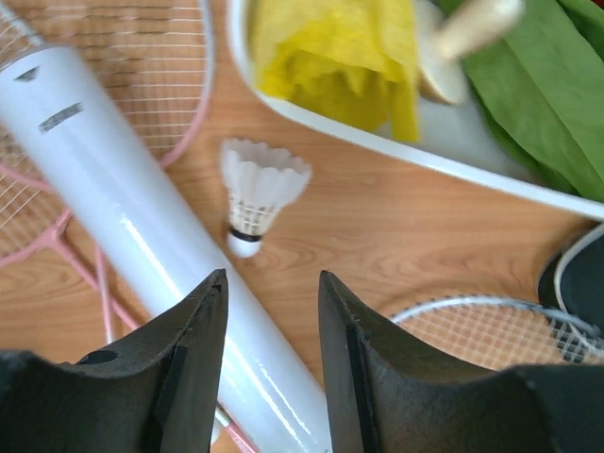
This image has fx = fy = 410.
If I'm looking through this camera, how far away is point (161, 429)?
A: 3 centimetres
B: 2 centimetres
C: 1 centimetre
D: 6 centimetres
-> D
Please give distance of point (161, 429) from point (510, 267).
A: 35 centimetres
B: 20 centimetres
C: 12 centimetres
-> A
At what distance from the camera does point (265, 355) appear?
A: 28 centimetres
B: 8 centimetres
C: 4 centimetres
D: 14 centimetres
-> A
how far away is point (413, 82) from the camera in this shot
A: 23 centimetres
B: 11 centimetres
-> A
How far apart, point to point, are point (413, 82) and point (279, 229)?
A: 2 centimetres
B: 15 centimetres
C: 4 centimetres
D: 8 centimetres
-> B
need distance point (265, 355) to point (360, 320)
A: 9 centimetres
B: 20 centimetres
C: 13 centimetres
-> B
